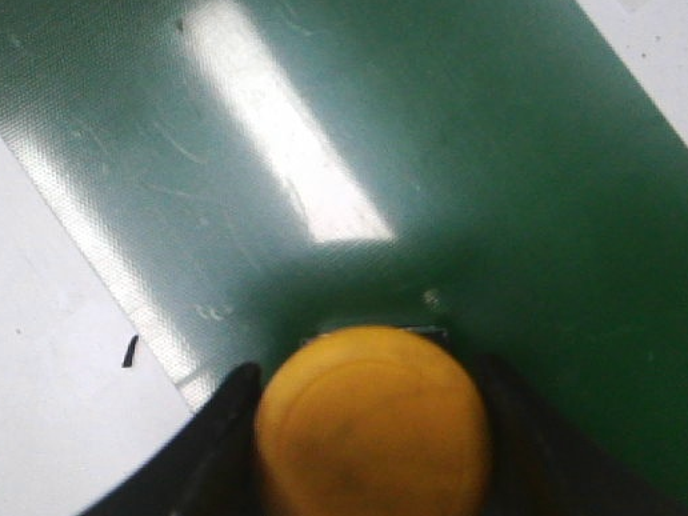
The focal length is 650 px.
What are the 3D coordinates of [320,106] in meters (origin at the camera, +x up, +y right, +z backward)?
(0.041, -0.006, -0.176)

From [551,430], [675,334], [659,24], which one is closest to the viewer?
[551,430]

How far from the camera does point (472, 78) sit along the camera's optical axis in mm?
175

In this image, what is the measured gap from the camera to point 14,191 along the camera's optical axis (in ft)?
0.828

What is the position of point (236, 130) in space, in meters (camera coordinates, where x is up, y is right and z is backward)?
(0.034, -0.029, -0.176)

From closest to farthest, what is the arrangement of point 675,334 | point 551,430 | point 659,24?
point 551,430 → point 675,334 → point 659,24

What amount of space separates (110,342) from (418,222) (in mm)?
137

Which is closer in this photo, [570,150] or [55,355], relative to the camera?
[570,150]

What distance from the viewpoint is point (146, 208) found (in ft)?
0.578

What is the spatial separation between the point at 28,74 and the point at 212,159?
0.178 feet

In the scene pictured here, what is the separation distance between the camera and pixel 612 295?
0.172 meters

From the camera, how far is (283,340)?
0.175m

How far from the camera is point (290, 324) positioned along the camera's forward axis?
0.175 metres

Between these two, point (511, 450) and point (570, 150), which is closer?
point (511, 450)

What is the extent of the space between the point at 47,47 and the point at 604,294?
0.532 ft

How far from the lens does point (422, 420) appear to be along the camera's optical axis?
0.317 ft

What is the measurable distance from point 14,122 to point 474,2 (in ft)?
0.418

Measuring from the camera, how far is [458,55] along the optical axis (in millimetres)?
175

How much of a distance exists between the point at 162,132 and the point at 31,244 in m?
0.106

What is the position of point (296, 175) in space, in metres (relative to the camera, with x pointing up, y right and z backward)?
(0.022, -0.013, -0.176)

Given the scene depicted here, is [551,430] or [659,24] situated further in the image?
[659,24]

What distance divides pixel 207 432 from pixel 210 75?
0.375 feet

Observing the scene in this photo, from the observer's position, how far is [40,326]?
251 millimetres
